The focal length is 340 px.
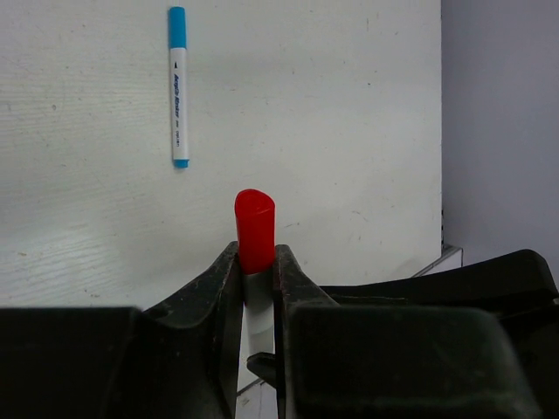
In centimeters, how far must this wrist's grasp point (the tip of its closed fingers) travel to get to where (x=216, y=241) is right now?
17.4

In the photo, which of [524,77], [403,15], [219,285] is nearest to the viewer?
[219,285]

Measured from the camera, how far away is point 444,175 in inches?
24.85

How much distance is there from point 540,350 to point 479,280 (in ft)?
0.106

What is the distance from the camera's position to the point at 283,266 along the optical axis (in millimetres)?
112

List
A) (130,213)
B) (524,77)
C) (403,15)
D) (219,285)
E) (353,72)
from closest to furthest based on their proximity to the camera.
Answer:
(219,285) → (130,213) → (353,72) → (403,15) → (524,77)

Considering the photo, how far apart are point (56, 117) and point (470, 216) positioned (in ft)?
2.108

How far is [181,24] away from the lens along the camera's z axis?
0.861 ft

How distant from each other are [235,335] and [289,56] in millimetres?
308

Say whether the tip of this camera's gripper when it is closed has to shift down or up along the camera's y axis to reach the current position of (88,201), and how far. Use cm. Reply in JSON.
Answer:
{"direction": "up", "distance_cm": 2.5}

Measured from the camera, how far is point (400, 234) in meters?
0.519

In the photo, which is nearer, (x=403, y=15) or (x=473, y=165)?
(x=403, y=15)

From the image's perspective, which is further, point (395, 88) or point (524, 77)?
point (524, 77)

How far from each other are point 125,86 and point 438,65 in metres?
0.484

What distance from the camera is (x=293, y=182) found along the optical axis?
14.51 inches

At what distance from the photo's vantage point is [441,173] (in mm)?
633

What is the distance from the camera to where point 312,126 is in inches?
14.77

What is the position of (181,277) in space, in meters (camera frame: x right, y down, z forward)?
(-0.080, 0.056, 0.299)

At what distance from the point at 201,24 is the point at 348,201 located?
0.256 metres

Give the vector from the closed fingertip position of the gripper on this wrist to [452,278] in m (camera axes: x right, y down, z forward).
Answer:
(0.089, 0.013, 0.008)

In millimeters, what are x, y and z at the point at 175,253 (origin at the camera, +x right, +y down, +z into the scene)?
(-83, 35, 293)

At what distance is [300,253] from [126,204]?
198 mm

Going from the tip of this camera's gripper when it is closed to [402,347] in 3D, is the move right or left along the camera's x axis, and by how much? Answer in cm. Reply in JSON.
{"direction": "right", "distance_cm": 1.7}

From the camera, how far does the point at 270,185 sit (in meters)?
0.349

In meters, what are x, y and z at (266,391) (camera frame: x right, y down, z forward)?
(-0.007, 0.199, 0.380)

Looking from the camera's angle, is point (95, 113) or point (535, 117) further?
point (535, 117)

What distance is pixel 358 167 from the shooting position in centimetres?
43.4
